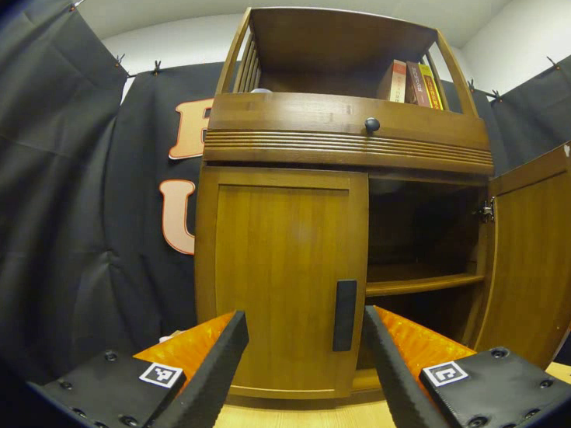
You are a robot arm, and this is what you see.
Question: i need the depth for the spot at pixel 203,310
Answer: 38.5 cm

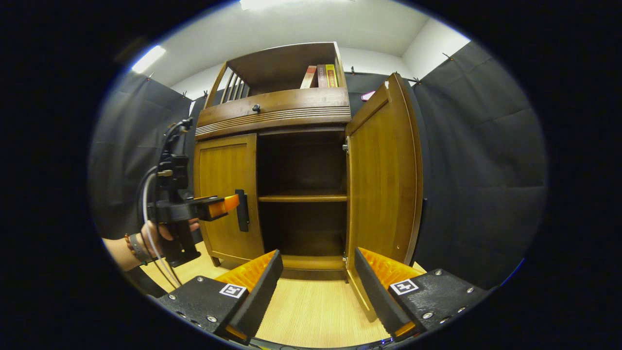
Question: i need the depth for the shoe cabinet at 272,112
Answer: 45.5 cm

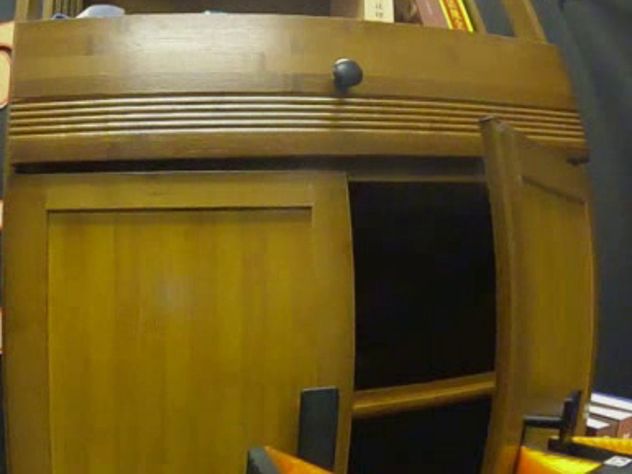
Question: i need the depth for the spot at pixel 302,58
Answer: 45.6 cm

